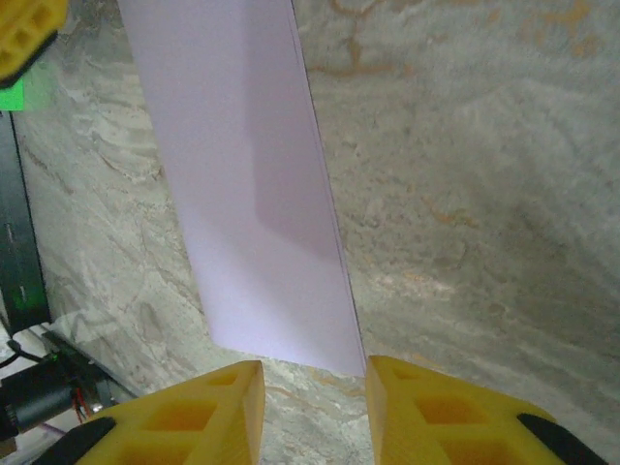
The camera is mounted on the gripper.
Input: Is the surface at x=572, y=66 in front of the surface at x=399, y=264, as seen from the camera?
Output: Yes
Input: how far away is the surface at x=572, y=66 from the surface at x=542, y=103
Output: ~8 mm
Input: Distance, the surface at x=160, y=84 to the surface at x=137, y=271?
Output: ~128 mm
Input: what is the distance from camera to the surface at x=339, y=137 minus the distance to the surface at x=542, y=103
Output: ~37 mm
Input: Let me check the distance from the surface at x=108, y=92 to the surface at x=339, y=137.
Output: ~163 mm
